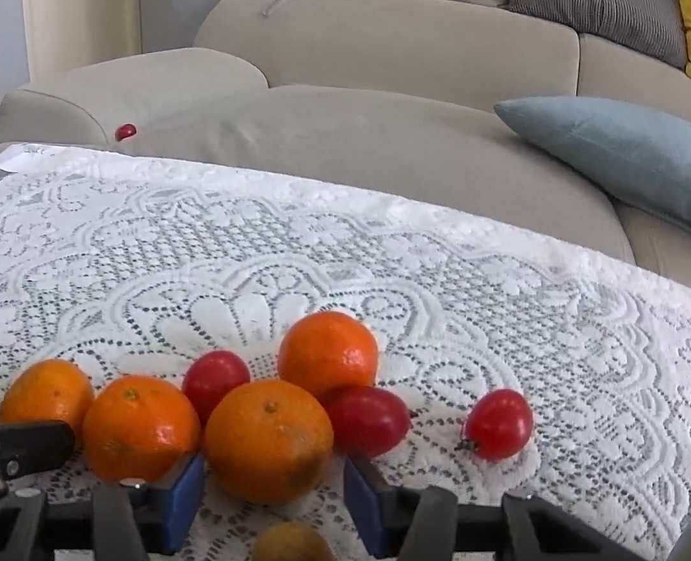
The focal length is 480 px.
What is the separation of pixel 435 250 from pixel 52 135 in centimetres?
66.6

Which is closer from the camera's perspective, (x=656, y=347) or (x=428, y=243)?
(x=656, y=347)

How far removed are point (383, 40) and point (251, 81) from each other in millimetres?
335

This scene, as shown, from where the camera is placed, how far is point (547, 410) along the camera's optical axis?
0.23 meters

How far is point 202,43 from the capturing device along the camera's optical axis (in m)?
1.18

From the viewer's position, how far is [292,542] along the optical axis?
0.13 metres

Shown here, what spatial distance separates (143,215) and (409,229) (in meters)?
0.22

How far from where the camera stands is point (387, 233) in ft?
1.26

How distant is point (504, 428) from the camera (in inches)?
7.37

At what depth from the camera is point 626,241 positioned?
521 mm

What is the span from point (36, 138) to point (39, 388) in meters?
0.72

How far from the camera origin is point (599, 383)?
251mm

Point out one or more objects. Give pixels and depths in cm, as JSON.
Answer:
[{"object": "front-centre orange mandarin", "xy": [269, 441], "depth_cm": 15.2}, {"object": "small brown round fruit", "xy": [294, 553], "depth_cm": 12.8}, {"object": "lone red tomato", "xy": [500, 423], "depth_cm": 18.8}]

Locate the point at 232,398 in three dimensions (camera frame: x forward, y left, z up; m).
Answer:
(0.165, 0.040, -0.042)

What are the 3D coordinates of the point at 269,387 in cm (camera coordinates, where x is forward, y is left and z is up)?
(16.9, 2.7, -3.8)

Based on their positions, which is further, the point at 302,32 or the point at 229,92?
the point at 302,32

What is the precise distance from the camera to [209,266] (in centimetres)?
31.4

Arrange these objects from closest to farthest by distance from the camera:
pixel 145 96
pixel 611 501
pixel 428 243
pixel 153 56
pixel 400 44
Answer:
pixel 611 501 < pixel 428 243 < pixel 145 96 < pixel 153 56 < pixel 400 44
